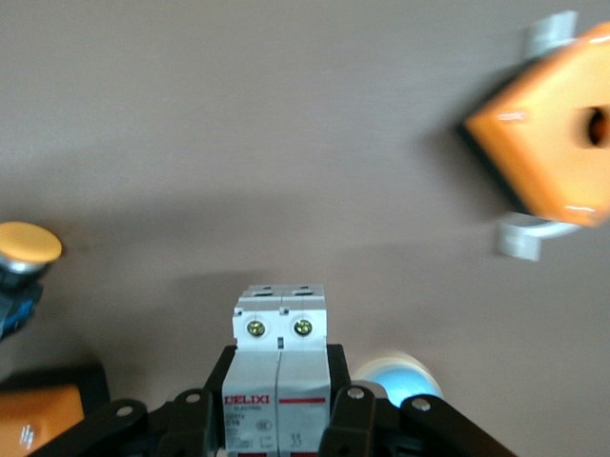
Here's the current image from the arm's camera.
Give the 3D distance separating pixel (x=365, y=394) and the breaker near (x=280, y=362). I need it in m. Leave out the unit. 0.03
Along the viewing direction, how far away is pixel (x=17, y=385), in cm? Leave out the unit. 26
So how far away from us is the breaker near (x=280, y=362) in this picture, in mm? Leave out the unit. 136
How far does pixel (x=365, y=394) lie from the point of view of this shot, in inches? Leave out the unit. 5
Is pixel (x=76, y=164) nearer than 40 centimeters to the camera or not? Yep
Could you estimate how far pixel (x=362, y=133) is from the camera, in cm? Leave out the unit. 25
